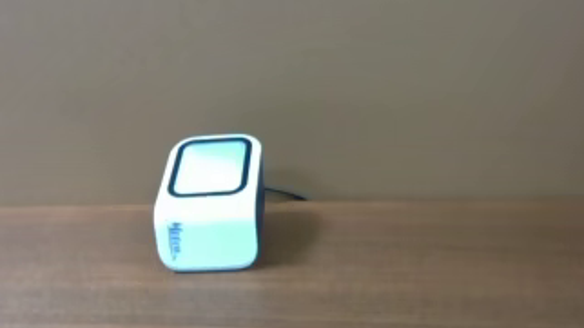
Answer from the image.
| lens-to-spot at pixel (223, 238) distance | 20 inches |
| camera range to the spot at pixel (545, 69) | 22 inches |
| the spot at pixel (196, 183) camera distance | 21 inches |
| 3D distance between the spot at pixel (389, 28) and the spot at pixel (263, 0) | 5 inches |
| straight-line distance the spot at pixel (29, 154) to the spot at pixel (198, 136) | 9 inches |
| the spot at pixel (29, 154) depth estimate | 27 inches |
